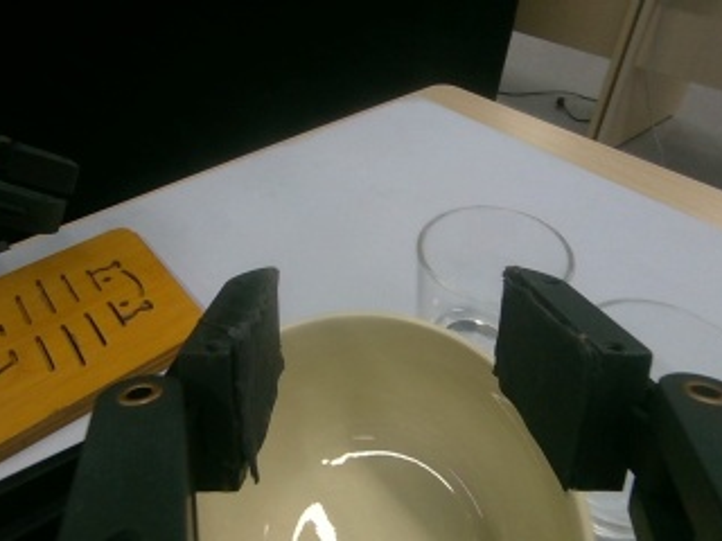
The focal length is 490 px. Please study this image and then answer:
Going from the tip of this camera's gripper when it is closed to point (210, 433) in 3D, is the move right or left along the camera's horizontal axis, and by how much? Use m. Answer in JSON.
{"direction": "left", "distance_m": 0.028}

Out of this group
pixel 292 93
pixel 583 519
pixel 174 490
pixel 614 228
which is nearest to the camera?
pixel 174 490

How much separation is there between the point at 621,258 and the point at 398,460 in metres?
0.266

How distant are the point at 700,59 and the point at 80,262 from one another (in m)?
1.678

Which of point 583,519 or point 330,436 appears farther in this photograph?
point 330,436

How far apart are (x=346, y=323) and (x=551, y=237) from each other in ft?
0.463

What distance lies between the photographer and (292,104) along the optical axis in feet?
3.574

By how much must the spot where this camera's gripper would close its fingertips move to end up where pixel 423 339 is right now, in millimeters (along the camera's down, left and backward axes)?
(13, -13, -31)

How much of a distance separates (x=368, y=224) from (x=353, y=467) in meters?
0.242

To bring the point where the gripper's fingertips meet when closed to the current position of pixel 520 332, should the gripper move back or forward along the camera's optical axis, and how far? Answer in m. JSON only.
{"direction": "back", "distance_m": 0.021}

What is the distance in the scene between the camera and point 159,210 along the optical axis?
1.353 feet

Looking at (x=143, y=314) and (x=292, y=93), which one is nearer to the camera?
(x=143, y=314)

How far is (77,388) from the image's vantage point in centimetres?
26.7

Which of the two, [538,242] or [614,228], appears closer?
[538,242]

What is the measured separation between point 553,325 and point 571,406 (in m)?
0.013

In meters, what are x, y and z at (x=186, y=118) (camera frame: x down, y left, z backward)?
(-0.302, 0.347, -0.960)

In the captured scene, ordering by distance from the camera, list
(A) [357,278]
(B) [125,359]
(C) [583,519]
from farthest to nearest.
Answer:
(A) [357,278] → (B) [125,359] → (C) [583,519]

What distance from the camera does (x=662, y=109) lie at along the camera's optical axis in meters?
1.919

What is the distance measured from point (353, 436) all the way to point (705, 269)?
30.8cm

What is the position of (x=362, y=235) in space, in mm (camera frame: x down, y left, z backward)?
(-27, 0, -383)

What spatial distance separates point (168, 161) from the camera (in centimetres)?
98.5

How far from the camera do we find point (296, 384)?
6.36 inches

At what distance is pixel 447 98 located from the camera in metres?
0.624

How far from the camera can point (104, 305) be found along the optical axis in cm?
31.4

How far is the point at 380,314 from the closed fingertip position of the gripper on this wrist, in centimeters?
3.4

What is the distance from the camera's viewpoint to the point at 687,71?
4.745ft

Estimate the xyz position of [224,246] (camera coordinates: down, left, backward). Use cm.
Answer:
(-1.8, 10.5, -37.5)
